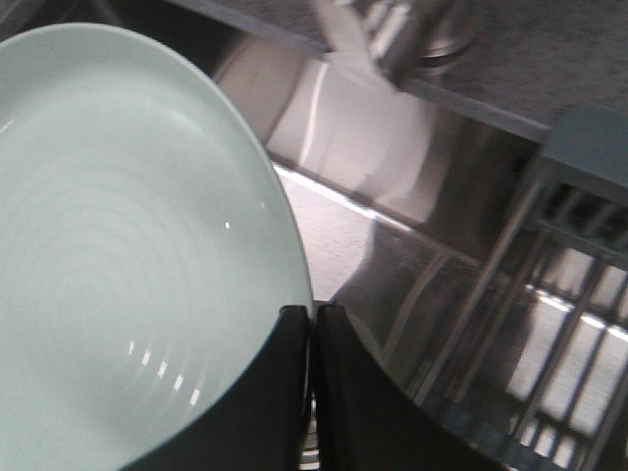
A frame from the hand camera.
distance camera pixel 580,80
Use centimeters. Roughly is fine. 27
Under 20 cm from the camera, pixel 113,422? yes
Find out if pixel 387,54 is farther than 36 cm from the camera no
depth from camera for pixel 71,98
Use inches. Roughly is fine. 7
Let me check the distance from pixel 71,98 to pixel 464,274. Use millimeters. 361
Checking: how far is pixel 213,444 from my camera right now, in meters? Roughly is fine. 0.06
